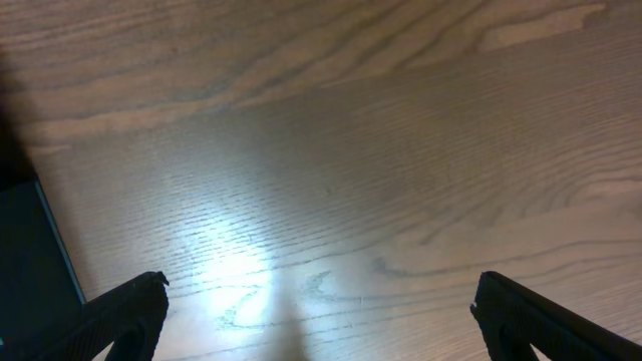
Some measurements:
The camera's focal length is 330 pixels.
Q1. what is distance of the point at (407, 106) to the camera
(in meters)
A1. Depth: 0.297 m.

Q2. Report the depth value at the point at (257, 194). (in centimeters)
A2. That's 30.5 cm.

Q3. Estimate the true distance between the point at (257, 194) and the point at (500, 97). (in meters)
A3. About 0.246 m apart.

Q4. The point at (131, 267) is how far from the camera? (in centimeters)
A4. I'd estimate 31.2 cm.

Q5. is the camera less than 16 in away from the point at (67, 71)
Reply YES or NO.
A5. YES.

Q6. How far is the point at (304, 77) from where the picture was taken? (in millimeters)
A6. About 279 mm from the camera.

